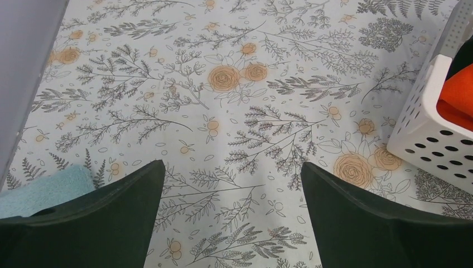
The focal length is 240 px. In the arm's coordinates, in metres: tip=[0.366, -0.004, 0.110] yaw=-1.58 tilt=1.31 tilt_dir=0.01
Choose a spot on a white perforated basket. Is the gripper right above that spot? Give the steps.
White perforated basket: at (430, 142)
Spot straight below the gripper: (241, 198)
Gap right in the image ≈ 0.159 m
Gap up in the image ≈ 0.032 m
Image right, in the arm's axes = (cos(yaw), sin(yaw)) = (cos(-1.58), sin(-1.58)) = (-0.009, -1.000)
Image up, in the arm's axes = (-sin(yaw), cos(yaw)) = (1.000, -0.009)
Move = gap right × image right + gap up × image up = 0.159 × (-0.009, -1.000) + 0.032 × (1.000, -0.009) = (0.031, -0.159) m
New position = tip + move = (0.366, -0.004) + (0.031, -0.159) = (0.397, -0.163) m
Length of the move = √(0.031² + (-0.159)²) = 0.162 m
Lined up (within 0.02 m)? 0.162 ≥ 0.02, so no
